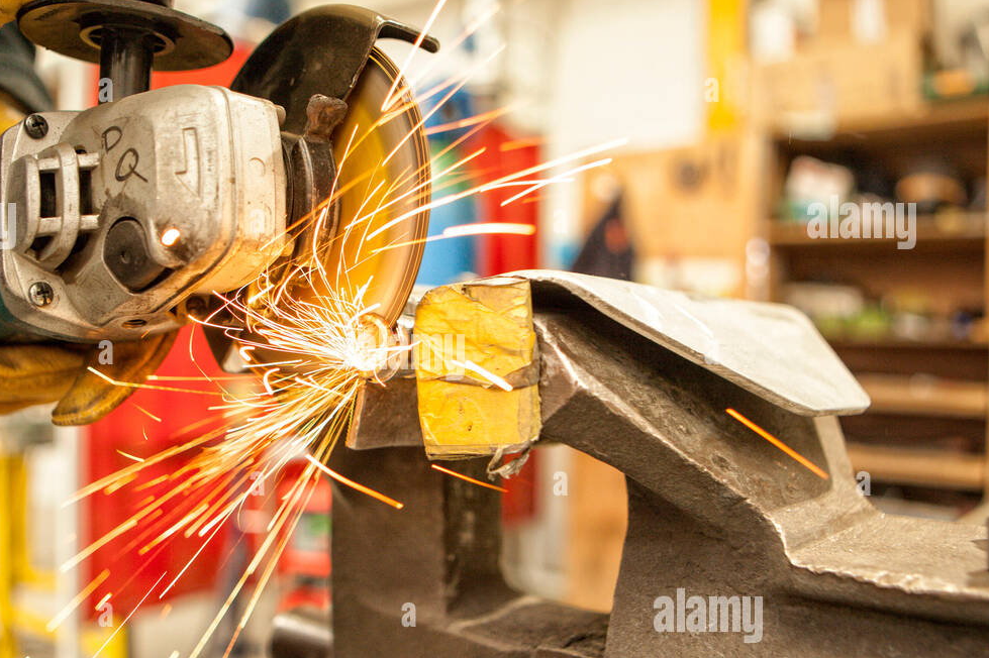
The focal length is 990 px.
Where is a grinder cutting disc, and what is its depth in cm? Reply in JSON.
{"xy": [380, 193], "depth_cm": 42.1}
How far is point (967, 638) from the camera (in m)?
0.34
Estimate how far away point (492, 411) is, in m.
0.38
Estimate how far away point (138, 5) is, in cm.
40.1
